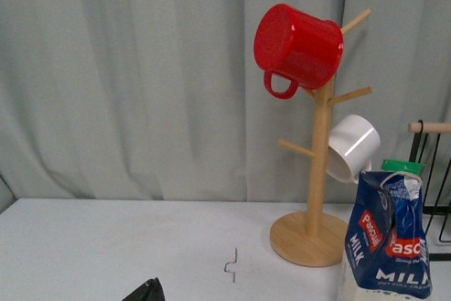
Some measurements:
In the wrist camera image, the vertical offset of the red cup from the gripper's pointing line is 0.029 metres up.
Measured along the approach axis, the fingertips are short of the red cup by 0.301 metres.
